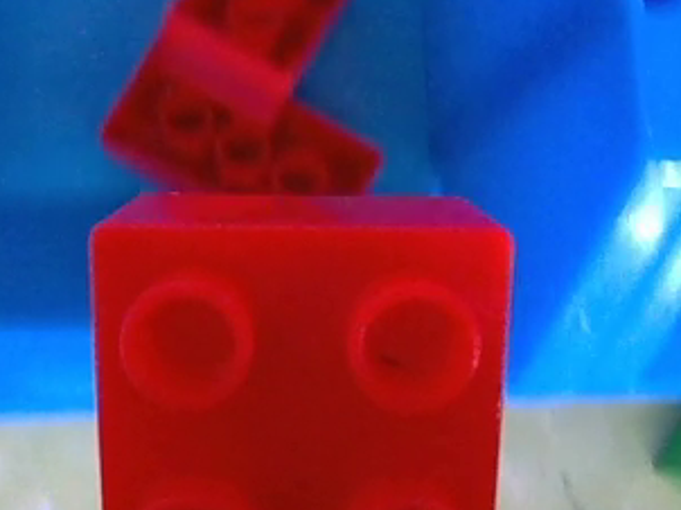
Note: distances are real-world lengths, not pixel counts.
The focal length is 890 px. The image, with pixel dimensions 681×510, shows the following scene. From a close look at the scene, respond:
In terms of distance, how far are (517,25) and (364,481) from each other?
146 mm

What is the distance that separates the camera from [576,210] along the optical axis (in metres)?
0.162

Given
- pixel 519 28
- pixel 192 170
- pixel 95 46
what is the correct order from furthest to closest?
pixel 95 46
pixel 192 170
pixel 519 28

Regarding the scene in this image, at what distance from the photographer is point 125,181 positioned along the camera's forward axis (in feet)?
0.765

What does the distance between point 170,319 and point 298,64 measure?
6.13 inches

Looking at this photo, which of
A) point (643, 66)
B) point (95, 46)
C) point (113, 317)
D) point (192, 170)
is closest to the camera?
point (113, 317)

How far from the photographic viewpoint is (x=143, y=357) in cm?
6.2

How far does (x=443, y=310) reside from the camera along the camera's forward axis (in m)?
0.063

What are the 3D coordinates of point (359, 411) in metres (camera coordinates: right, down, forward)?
(0.001, 0.011, 0.064)

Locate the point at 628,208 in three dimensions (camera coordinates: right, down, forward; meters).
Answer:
(0.046, -0.007, 0.147)

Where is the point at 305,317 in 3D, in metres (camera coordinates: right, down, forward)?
(-0.003, 0.004, 0.063)

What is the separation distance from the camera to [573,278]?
16.3 cm

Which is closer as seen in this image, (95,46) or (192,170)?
(192,170)

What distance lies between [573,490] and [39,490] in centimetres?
14.4

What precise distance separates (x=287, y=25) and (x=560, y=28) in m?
0.074

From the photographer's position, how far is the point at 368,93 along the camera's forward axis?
0.815 ft

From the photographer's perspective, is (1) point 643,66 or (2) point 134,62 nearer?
(1) point 643,66

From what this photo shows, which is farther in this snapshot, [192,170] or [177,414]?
[192,170]

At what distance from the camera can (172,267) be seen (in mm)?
62

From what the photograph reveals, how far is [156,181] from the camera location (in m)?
0.226

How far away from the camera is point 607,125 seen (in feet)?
0.496

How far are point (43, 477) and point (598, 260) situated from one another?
149mm
